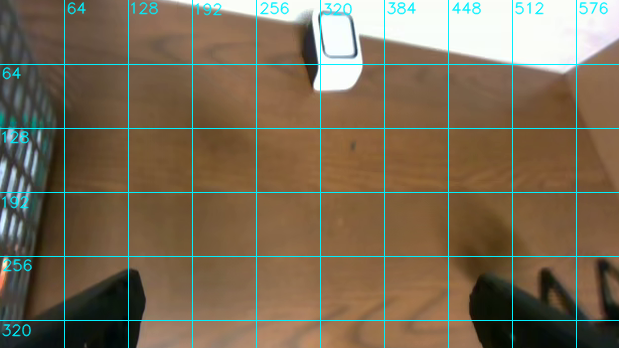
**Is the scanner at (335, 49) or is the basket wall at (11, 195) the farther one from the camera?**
The scanner

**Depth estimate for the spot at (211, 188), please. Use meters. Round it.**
0.48 m

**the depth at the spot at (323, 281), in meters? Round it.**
0.49 m

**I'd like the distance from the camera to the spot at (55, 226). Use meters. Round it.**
0.40 m

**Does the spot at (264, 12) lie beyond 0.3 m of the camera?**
Yep

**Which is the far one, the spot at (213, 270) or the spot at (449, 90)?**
The spot at (449, 90)

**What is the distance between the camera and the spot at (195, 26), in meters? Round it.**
0.57 m

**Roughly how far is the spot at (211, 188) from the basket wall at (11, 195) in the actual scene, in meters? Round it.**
0.23 m

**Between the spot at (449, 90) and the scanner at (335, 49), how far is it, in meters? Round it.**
0.32 m

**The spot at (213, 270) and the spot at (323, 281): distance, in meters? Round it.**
0.16 m

